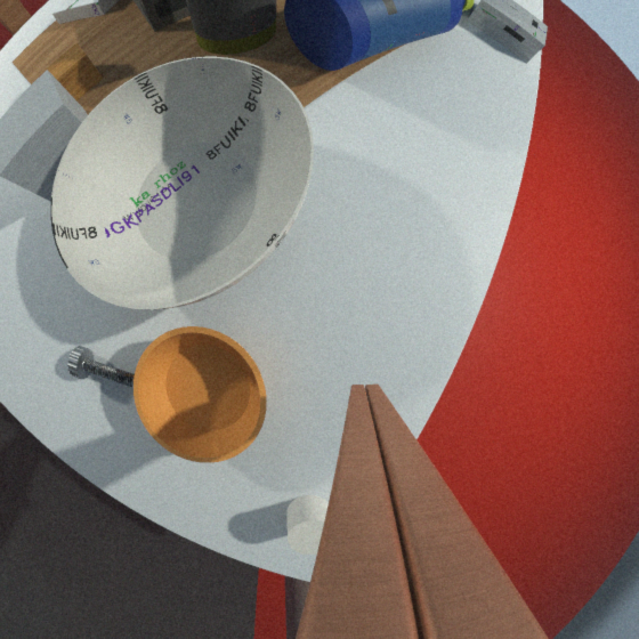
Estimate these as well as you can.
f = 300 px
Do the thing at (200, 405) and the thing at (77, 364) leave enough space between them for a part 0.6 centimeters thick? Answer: Yes
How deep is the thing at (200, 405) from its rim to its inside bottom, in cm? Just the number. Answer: 2.1
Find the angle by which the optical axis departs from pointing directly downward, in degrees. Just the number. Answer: 6
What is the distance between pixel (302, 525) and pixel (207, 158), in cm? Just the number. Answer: 21.6
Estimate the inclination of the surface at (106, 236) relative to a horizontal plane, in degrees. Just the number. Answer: 50
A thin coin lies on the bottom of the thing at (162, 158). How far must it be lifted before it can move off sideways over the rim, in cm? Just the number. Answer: 4.8
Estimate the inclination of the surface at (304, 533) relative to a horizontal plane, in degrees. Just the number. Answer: 0
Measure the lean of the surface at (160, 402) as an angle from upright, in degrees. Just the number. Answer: 25
